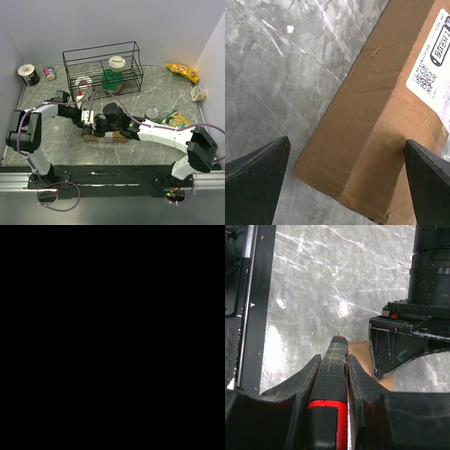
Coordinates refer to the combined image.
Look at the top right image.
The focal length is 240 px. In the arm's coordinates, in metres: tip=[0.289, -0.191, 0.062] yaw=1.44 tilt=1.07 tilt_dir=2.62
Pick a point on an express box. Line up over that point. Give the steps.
Express box: at (392, 91)
Spot straight below the gripper: (345, 144)
Error right in the image: about 0.021 m
Error up in the image: about 0.033 m
Image right, in the arm's axes = (cos(yaw), sin(yaw)) = (cos(1.44), sin(1.44)) = (0.130, 0.991)
Image up, in the arm's axes = (-sin(yaw), cos(yaw)) = (-0.991, 0.130)
Move = error right * image right + error up * image up = 0.021 * (0.130, 0.991) + 0.033 * (-0.991, 0.130) = (-0.030, 0.025) m
New position = tip + move = (0.289, -0.191) + (-0.030, 0.025) = (0.259, -0.166) m
Length of the move = sqrt((-0.030)^2 + 0.025^2) = 0.039 m
Lined up already (within 0.02 m)? 0.039 >= 0.02, so no
